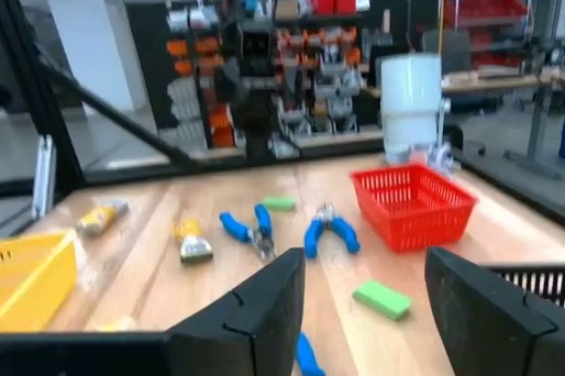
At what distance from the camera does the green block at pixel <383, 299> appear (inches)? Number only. 13.1
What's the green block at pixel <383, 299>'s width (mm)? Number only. 28
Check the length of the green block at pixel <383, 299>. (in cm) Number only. 5.5
